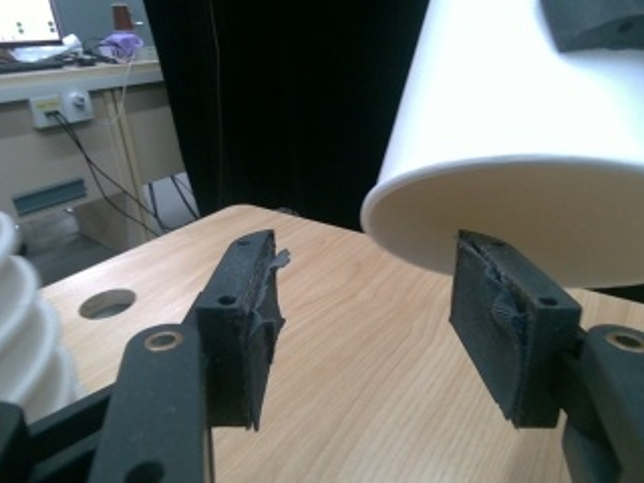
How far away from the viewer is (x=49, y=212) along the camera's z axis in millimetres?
1389

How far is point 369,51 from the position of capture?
115.0 cm

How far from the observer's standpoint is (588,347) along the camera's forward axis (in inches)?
2.62

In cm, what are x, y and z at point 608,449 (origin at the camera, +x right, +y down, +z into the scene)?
(4.2, 3.0, 6.3)

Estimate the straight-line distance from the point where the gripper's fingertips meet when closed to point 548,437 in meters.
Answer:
0.22

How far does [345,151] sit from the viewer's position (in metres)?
1.34

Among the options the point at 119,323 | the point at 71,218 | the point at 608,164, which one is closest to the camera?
the point at 608,164

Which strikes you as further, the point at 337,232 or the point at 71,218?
the point at 71,218

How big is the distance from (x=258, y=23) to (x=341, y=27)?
275 millimetres

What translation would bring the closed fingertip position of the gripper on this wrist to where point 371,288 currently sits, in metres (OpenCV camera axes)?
(0.037, 0.037, 0.294)

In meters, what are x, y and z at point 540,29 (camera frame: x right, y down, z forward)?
(0.053, -0.052, 0.106)

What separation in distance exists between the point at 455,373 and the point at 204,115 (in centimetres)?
125.3

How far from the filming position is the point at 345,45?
1.19m

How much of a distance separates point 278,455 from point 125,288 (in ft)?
0.84

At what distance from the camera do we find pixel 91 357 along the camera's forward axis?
34.0cm

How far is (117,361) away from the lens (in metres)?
0.33

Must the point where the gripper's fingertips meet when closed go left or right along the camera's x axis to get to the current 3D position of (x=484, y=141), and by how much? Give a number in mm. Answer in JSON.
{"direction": "right", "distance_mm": 26}

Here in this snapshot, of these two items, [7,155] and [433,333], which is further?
[7,155]

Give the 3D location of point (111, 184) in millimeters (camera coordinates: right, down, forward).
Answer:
(-733, -200, 1515)

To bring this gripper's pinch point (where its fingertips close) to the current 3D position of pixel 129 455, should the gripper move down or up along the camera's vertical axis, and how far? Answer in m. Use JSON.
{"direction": "down", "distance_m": 0.016}

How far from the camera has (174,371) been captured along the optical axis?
0.06 metres

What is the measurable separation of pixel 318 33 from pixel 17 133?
0.92 meters

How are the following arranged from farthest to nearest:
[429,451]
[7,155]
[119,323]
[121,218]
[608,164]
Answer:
1. [121,218]
2. [7,155]
3. [119,323]
4. [429,451]
5. [608,164]

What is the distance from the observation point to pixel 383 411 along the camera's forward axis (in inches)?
10.92

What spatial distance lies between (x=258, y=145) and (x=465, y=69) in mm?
1401

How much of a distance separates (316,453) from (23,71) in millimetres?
1477
